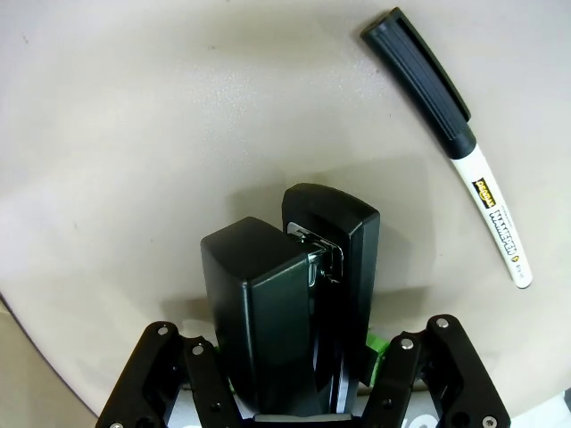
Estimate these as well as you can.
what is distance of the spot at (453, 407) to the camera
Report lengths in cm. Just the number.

6.8

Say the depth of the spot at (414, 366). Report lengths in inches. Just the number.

3.4

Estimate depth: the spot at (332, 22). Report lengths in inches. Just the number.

3.2

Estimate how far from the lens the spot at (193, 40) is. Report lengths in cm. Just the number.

8.3

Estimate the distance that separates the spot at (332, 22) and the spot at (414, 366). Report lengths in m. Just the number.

0.106

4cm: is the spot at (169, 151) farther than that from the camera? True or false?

true

